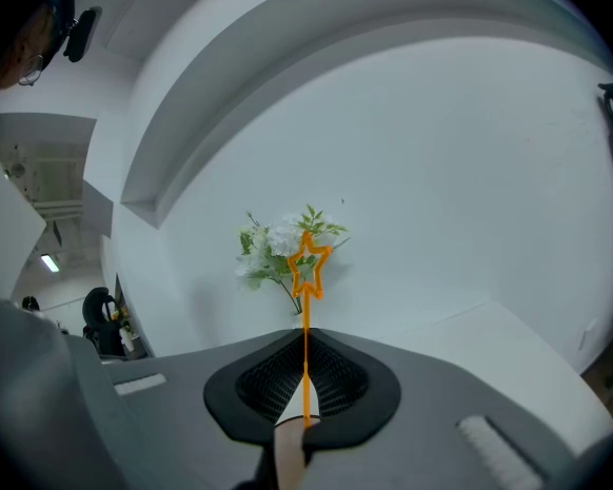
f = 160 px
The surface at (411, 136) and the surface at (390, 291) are 0.282 m apart.
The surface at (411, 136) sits 0.220 m from the camera.
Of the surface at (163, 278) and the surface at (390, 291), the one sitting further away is the surface at (163, 278).
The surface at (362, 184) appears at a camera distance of 0.265 m.
